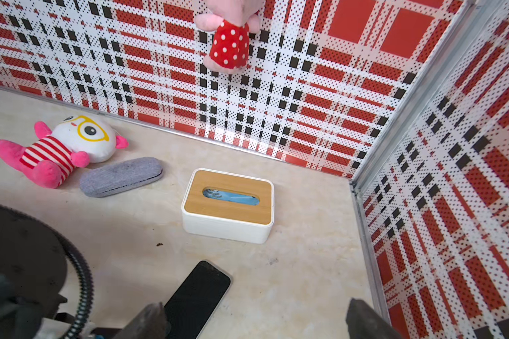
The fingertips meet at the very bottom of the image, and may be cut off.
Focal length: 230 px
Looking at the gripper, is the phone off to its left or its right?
left
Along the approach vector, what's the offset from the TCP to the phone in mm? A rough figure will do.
189
